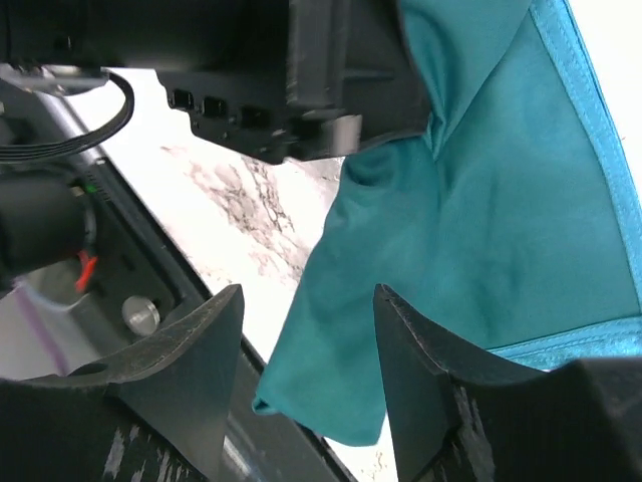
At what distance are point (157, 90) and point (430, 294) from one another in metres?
0.20

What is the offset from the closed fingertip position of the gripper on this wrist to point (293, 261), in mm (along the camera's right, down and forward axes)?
(-12, -9, 84)

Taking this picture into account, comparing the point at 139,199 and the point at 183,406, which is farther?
the point at 139,199

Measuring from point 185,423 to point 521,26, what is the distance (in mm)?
189

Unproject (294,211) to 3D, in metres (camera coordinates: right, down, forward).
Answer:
(-0.017, -0.018, 0.224)

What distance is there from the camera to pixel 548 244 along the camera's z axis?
0.604ft

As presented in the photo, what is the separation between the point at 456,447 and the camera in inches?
2.43

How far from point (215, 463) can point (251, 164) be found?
0.512 ft

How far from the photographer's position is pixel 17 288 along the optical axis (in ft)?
1.06

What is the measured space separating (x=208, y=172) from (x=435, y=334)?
0.18 m

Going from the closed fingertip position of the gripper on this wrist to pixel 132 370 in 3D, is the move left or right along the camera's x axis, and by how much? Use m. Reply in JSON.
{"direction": "left", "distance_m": 0.030}

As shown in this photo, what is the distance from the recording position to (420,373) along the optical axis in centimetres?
7.9

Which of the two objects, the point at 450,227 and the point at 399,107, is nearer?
the point at 399,107

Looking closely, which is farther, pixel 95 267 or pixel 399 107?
pixel 95 267

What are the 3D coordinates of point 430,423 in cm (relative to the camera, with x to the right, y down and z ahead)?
(2.0, 3.3, 7.2)

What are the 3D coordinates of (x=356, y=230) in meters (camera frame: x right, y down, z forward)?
(0.016, -0.006, 0.187)

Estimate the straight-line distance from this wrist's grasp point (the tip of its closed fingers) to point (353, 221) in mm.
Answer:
52

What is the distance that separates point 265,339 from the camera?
258 millimetres

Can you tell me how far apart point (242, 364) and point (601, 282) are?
21.5 centimetres

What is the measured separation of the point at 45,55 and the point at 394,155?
0.14 meters

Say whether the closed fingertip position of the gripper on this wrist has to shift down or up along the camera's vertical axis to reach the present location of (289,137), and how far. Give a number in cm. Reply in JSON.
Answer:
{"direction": "up", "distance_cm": 4.5}

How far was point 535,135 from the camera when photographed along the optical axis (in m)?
0.17

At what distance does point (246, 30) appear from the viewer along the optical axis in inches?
3.54

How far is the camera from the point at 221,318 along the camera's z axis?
0.386 feet

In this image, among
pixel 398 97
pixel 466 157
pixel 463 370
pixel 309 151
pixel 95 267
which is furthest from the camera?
pixel 95 267

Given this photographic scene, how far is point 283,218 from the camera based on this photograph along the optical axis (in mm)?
227

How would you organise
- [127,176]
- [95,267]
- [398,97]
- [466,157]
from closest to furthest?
[398,97], [466,157], [127,176], [95,267]
